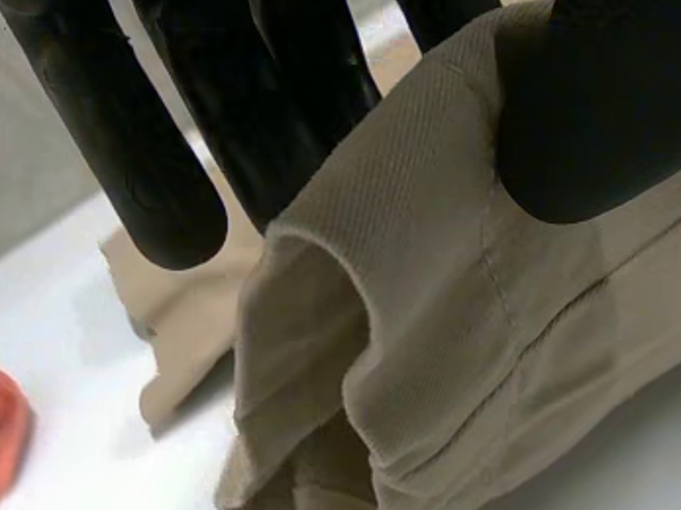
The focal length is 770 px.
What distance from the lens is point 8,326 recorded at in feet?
1.851

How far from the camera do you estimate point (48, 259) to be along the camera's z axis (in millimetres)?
655

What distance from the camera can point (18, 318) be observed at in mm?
570

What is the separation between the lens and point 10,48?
0.708 meters

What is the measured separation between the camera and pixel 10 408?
39.9cm

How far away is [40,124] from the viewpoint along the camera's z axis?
0.734 metres

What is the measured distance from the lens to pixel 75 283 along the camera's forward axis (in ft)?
1.867
